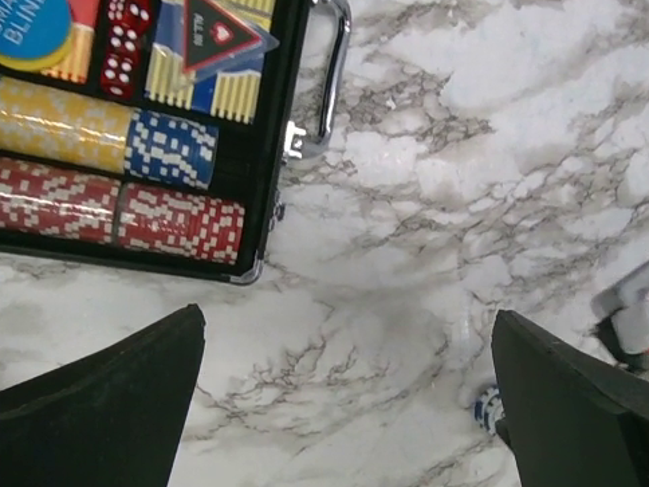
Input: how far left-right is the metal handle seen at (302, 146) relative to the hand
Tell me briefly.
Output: Approximately 0.04 m left.
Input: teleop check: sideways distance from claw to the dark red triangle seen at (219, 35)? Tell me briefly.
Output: Roughly 0.08 m left.
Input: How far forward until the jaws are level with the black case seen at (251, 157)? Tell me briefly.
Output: Something like 0.18 m.
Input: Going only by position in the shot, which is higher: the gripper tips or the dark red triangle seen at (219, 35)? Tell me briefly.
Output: In the shot, the dark red triangle seen at (219, 35) appears higher than the gripper tips.
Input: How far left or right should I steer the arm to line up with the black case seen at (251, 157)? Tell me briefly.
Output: Best guess: 0.07 m left.
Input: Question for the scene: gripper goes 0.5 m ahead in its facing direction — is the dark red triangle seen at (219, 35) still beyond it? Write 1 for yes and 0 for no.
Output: 0
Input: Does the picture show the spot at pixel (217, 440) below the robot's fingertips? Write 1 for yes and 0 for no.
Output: 1.
